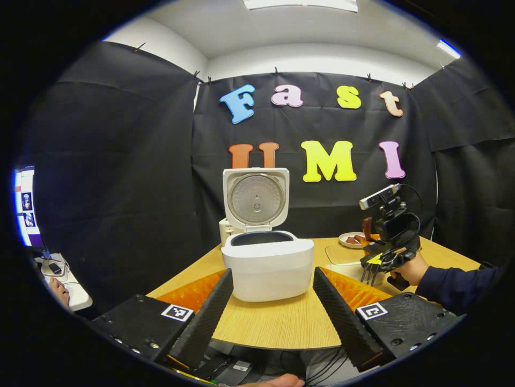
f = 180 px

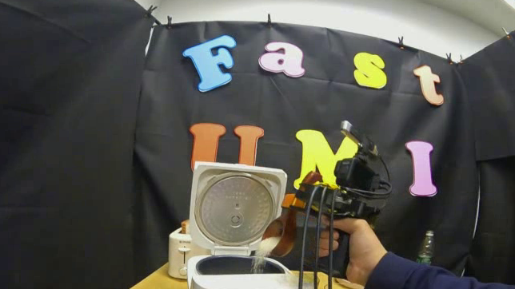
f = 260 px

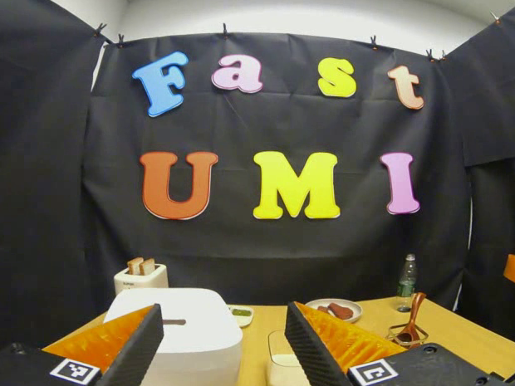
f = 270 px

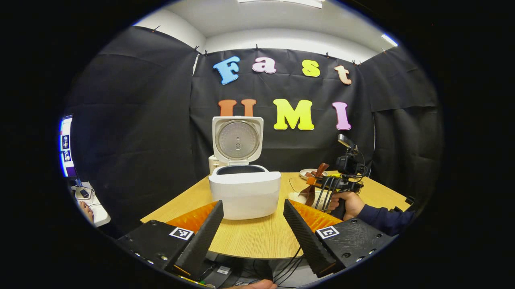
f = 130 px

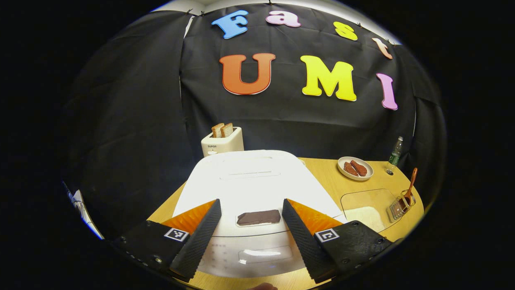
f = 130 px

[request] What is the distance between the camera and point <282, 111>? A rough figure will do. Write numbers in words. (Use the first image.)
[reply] one thousand sixty-four millimetres
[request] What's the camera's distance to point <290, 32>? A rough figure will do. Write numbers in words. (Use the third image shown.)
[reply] one thousand one hundred sixty-two millimetres
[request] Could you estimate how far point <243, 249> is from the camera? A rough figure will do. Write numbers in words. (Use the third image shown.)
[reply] one thousand fifteen millimetres
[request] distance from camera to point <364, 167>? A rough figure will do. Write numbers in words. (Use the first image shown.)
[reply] nine hundred fifty-three millimetres
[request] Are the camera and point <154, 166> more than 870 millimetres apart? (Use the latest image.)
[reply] no
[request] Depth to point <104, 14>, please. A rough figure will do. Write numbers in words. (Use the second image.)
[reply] eight hundred twenty-eight millimetres
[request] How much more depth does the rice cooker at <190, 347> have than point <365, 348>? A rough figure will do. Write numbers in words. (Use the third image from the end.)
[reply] two hundred eighteen millimetres
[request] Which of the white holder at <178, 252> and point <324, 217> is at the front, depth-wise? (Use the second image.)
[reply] point <324, 217>
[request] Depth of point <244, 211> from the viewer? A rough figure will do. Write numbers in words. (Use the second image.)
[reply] five hundred ninety-five millimetres
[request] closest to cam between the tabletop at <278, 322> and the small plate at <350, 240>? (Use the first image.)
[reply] the tabletop
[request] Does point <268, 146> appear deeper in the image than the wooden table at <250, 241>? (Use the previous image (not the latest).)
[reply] yes
